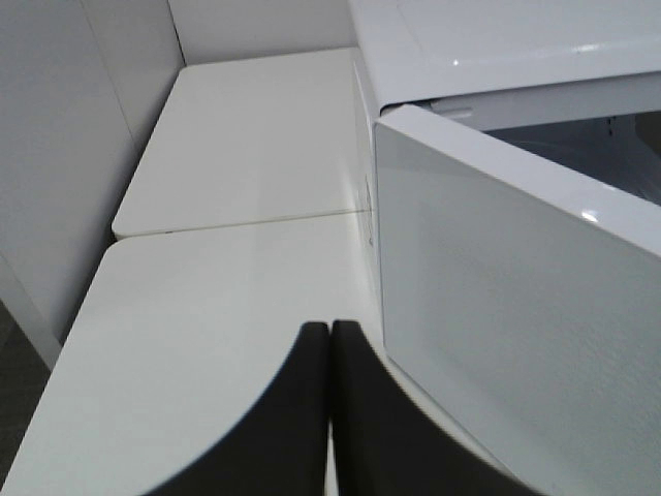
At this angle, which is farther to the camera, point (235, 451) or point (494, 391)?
point (494, 391)

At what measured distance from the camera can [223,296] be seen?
54.6 centimetres

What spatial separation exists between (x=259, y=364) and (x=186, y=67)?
73.7 cm

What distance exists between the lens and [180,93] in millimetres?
935

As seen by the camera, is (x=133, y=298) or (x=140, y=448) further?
(x=133, y=298)

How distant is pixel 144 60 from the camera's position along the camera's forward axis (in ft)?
2.789

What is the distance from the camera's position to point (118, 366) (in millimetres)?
496

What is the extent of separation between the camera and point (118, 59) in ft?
2.474

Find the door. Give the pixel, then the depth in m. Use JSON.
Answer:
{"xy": [516, 311], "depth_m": 0.287}

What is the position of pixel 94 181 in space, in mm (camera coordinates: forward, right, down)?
(652, -297, -56)

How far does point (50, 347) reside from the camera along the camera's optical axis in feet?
1.775

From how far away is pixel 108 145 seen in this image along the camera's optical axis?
0.701 m

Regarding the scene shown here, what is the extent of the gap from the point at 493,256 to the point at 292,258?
0.319 metres

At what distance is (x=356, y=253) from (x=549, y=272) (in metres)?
0.320

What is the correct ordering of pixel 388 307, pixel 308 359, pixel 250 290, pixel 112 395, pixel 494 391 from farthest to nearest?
pixel 250 290 > pixel 112 395 > pixel 388 307 > pixel 494 391 > pixel 308 359

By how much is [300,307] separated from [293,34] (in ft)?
2.228

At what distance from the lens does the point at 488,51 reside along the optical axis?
1.144ft

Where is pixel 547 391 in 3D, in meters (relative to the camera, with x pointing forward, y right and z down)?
(0.296, 0.126, 0.095)
